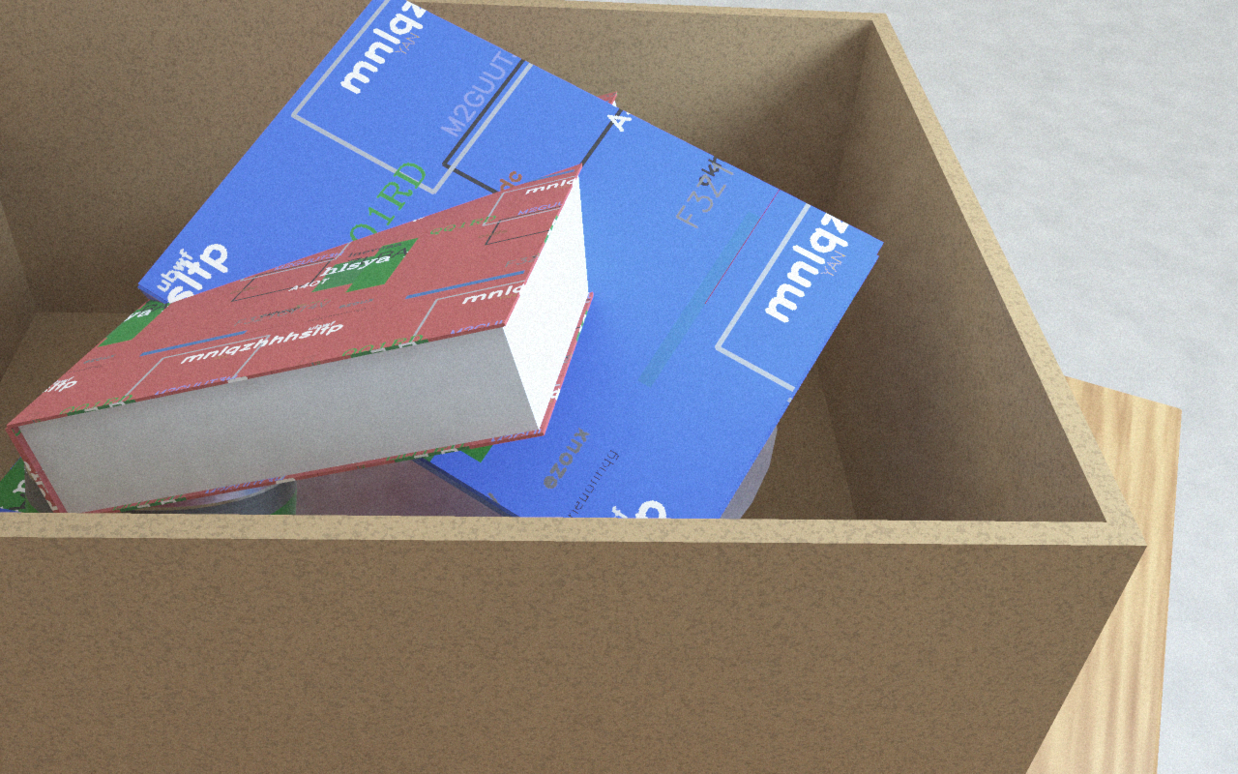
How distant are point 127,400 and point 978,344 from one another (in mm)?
254

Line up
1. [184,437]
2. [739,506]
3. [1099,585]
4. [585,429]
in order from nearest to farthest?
[1099,585], [184,437], [585,429], [739,506]

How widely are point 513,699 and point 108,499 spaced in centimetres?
13.0

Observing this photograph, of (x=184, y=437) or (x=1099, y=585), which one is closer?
(x=1099, y=585)

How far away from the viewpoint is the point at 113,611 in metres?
0.288

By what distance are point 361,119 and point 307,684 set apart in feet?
0.653

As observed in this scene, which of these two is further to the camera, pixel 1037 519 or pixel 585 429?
pixel 585 429

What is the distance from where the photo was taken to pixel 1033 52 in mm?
2410

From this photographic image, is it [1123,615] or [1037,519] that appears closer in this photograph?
[1037,519]

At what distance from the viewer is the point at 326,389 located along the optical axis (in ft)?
1.029

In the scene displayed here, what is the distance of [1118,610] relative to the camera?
49.3 cm

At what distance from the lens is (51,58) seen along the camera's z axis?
50.2 centimetres

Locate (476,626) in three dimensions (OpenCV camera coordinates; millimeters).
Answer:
(-36, 60, 298)

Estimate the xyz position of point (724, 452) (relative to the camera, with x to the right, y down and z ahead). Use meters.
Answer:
(0.032, 0.020, 0.365)

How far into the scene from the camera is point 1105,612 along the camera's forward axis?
0.306m

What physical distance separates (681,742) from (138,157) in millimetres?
367

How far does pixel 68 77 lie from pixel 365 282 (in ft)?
0.799

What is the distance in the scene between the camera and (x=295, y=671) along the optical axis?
0.307 m

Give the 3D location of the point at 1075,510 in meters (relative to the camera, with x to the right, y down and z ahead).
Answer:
(0.119, 0.032, 0.311)

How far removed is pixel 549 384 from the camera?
328 millimetres

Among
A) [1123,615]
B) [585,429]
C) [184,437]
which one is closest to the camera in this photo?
[184,437]

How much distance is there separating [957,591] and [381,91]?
0.257m

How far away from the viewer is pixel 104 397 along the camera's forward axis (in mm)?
328
